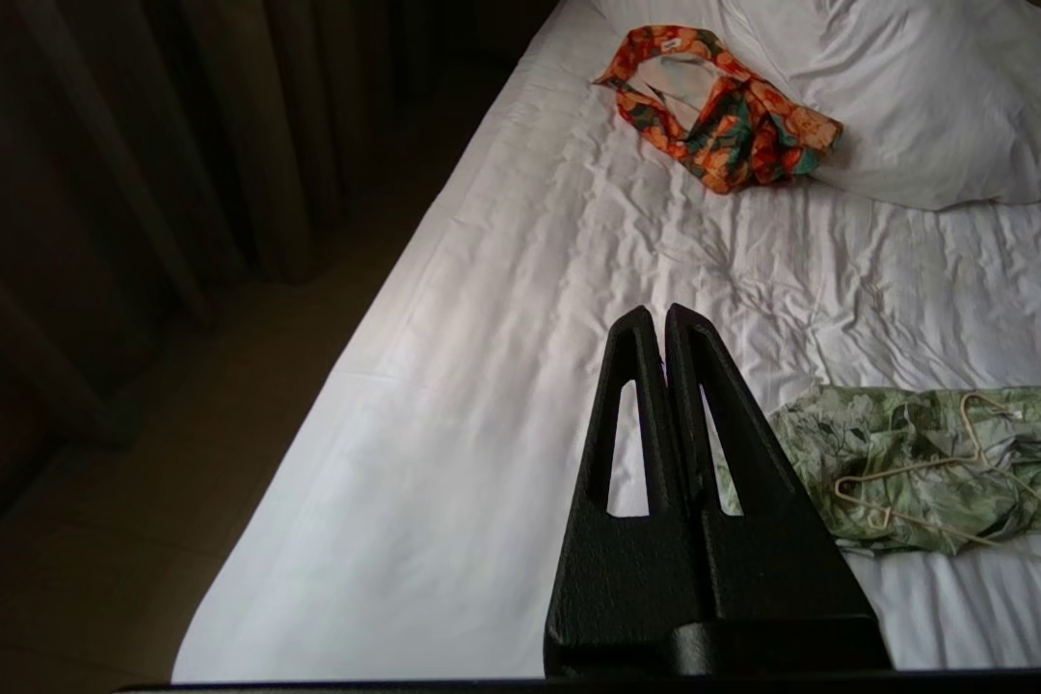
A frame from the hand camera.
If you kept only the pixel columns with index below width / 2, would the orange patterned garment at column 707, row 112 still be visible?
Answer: no
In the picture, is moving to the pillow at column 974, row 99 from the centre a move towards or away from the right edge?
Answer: towards
